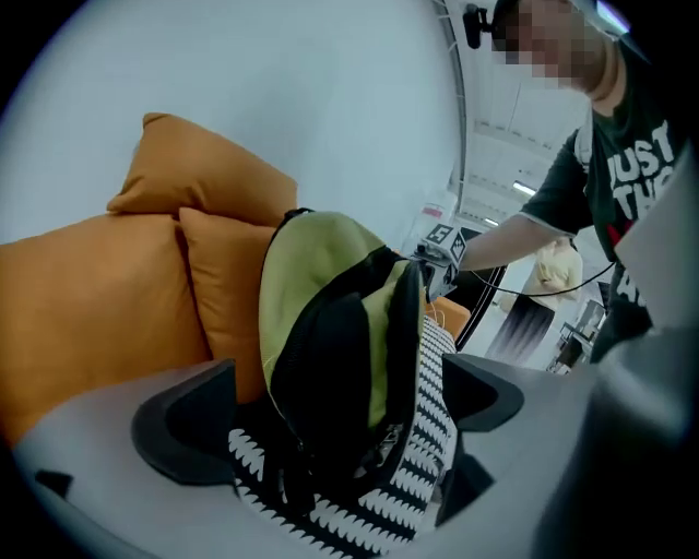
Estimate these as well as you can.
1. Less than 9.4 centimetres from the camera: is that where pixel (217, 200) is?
no
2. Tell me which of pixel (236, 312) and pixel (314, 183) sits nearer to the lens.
The closer one is pixel (236, 312).
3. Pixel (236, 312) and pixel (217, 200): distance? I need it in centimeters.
Around 16.9 centimetres.
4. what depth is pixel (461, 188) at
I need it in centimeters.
The depth is 270.9 centimetres.
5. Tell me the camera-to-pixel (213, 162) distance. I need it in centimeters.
16.9 centimetres.
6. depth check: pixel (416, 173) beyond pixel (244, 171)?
yes
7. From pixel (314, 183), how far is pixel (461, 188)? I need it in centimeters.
Somewhere around 359.3 centimetres.
